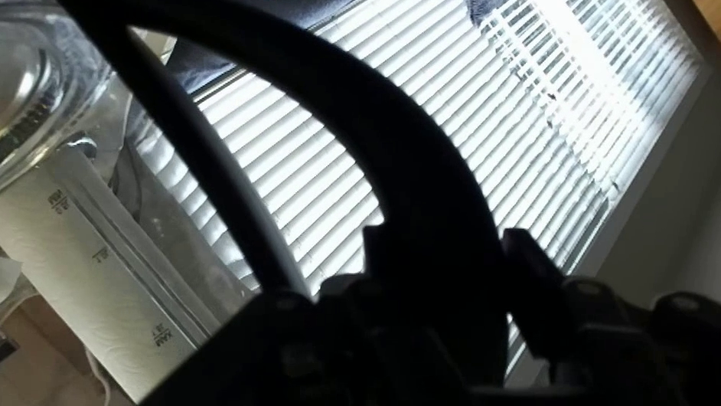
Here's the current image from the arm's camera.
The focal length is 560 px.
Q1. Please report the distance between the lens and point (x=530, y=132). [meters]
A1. about 1.959 meters

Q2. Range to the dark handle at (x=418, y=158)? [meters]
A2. about 0.137 meters

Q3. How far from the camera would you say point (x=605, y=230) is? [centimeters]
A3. about 194.8 centimeters

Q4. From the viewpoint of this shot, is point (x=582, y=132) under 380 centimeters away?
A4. yes

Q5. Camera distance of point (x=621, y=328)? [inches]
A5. about 4.2 inches

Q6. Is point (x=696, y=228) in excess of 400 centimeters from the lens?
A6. no

